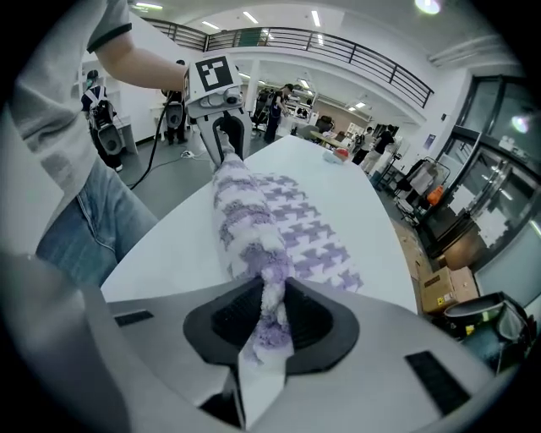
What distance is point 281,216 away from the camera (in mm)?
266

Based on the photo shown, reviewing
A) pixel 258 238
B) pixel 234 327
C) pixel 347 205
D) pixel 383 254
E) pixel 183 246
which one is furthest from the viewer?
pixel 347 205

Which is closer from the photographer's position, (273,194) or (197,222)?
(197,222)

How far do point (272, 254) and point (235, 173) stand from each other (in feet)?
0.442

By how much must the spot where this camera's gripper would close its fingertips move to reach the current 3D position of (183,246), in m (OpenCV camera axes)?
(-0.130, -0.005, 0.075)

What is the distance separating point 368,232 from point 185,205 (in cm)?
44.9

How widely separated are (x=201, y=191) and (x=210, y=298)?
0.261 meters

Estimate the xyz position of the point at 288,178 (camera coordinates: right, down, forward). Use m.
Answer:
(0.058, -0.115, 0.382)

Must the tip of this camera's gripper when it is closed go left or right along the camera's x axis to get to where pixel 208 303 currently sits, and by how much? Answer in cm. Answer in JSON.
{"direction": "left", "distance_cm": 2.6}

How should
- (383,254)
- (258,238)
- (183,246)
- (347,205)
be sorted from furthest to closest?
1. (347,205)
2. (383,254)
3. (183,246)
4. (258,238)

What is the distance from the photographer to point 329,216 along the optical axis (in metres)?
0.305

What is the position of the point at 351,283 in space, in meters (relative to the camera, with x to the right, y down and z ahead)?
(0.148, 0.122, 0.196)

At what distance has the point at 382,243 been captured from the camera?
11.33 inches

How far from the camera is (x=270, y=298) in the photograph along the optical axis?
0.338 ft

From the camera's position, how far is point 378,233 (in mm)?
313

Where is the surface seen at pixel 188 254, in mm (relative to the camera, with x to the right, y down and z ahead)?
(-125, 58, 176)

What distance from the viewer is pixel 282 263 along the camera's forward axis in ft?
0.403

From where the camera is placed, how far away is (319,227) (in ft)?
0.884

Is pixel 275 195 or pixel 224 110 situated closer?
pixel 224 110

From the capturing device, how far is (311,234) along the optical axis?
25.1cm

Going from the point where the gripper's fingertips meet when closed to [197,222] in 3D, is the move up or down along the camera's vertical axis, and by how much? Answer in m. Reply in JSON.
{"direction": "up", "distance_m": 0.042}

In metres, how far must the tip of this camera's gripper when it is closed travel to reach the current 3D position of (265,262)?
0.017

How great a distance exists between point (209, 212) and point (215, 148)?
0.124 meters

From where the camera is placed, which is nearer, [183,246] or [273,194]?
[183,246]

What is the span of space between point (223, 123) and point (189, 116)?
0.074m

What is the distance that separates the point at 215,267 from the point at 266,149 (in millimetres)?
534

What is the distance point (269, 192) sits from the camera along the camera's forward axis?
31.3 cm
